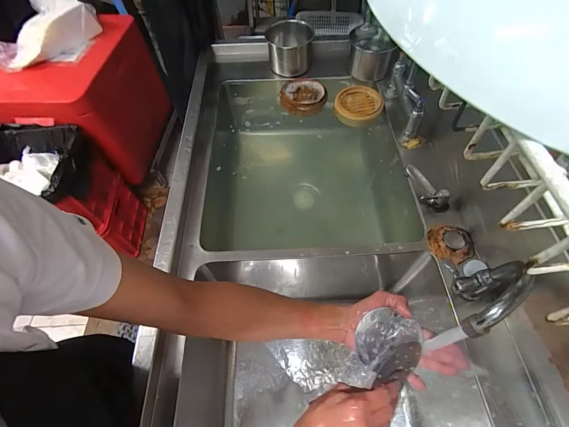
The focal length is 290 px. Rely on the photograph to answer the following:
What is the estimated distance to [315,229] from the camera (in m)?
1.300

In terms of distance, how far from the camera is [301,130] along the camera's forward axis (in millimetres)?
1037

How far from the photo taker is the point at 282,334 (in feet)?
1.362

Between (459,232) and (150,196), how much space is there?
5.658 ft

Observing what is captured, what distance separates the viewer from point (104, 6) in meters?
1.637

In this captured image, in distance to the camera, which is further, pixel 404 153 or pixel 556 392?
pixel 404 153

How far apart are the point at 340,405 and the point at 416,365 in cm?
14.1

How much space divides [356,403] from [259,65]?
1098 mm

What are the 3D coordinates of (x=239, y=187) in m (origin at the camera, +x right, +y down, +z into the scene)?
(-0.208, -0.120, 1.342)

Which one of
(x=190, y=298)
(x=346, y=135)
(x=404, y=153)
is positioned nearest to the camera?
(x=190, y=298)

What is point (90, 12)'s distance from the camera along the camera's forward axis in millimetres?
1564

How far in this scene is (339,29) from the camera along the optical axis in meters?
1.444

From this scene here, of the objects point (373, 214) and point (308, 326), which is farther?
point (373, 214)

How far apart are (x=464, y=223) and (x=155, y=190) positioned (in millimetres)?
1722

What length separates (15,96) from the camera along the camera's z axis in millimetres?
1252

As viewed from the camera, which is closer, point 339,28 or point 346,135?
point 346,135

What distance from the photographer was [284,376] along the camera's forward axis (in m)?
0.816

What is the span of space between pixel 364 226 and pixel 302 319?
80.3cm

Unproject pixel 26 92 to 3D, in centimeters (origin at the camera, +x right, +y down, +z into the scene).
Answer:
(-109.5, -51.2, 124.7)

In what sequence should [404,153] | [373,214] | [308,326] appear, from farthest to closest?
[373,214], [404,153], [308,326]

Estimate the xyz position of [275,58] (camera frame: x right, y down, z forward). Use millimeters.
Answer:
(-28, -508, 938)

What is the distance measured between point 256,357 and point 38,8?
2.062 m

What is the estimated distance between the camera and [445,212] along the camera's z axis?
66.1cm
